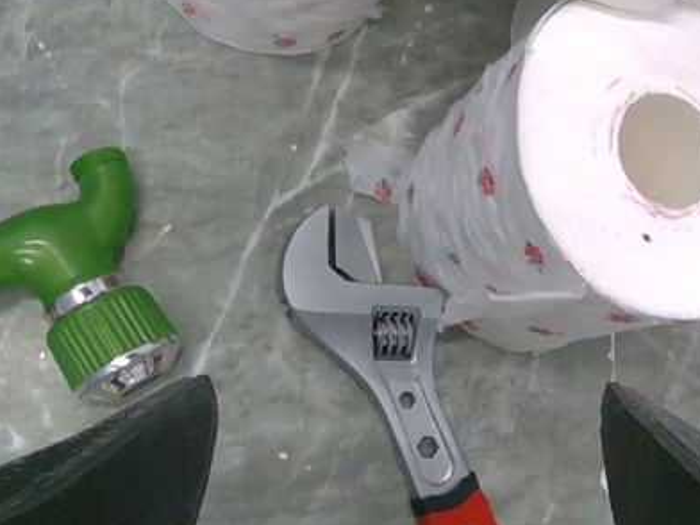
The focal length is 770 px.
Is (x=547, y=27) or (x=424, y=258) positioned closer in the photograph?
(x=547, y=27)

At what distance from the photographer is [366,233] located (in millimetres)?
319

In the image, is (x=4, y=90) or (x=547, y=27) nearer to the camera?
(x=547, y=27)

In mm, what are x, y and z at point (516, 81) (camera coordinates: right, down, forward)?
(51, -54, 231)

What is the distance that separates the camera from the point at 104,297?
269 mm

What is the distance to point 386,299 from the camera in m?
0.31

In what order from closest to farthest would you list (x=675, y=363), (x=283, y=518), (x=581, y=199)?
(x=581, y=199) < (x=283, y=518) < (x=675, y=363)

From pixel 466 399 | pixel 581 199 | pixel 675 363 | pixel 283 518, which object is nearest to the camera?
pixel 581 199

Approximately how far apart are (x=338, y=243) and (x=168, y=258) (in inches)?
2.58

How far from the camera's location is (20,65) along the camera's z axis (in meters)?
0.31

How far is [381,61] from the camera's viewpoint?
349 mm

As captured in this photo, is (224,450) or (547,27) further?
(224,450)

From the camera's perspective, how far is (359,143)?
12.90 inches

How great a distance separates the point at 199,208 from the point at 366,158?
71 mm

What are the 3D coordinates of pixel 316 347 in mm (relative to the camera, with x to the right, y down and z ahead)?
(-13, 35, 315)

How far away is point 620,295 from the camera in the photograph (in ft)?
0.73

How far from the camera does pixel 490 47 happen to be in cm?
36.5

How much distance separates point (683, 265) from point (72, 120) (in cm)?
23.0

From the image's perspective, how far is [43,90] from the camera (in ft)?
1.02

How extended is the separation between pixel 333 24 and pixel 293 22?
17 mm

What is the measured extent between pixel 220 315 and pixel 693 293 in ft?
0.58

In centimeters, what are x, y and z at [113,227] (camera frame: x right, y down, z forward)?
(-8.3, -1.2, 28.7)

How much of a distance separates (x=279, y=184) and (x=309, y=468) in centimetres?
11.6
